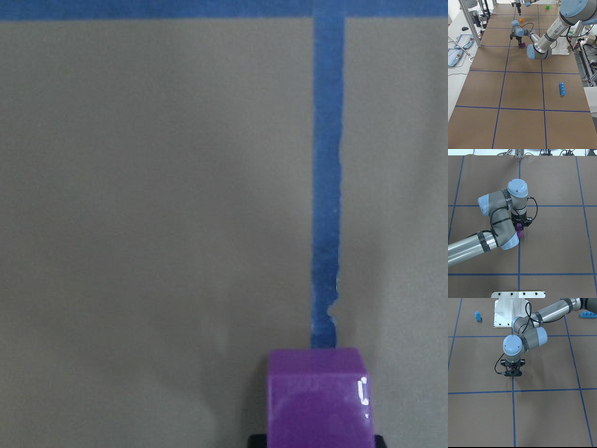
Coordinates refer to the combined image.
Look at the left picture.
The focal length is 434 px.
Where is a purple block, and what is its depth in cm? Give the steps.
Pixel: (319, 397)
Opposite edges: (267, 397), (370, 397)
Size in pixels = 370 - 267 = 103 px
True size ~ 3.3 cm
Depth = focal length * true size / size in pixels = 434 * 3.3 / 103 = 13.9 cm
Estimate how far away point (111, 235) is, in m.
0.153
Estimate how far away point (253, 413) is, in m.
0.167
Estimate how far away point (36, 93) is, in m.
0.143
